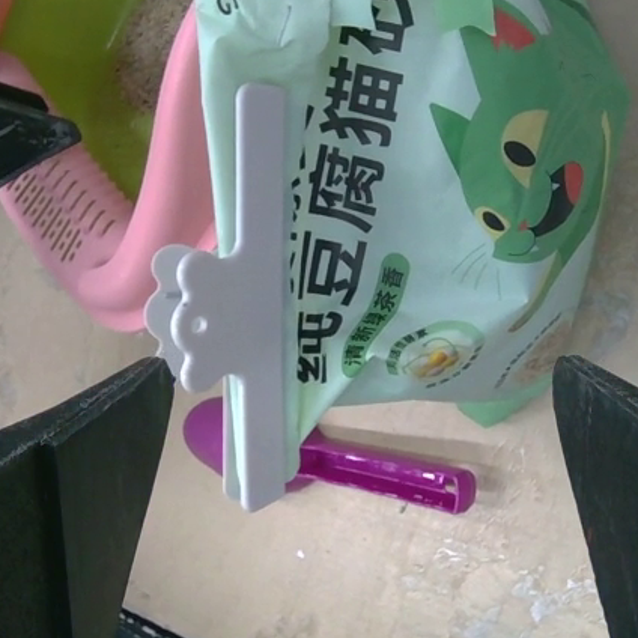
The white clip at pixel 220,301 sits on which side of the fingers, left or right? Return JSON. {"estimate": "left"}
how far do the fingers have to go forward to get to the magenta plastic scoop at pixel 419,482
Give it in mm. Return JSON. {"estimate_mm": 72}
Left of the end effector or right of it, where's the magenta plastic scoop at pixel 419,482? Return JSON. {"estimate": "right"}
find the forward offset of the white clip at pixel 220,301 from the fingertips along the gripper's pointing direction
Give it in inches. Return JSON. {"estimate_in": 2.0}
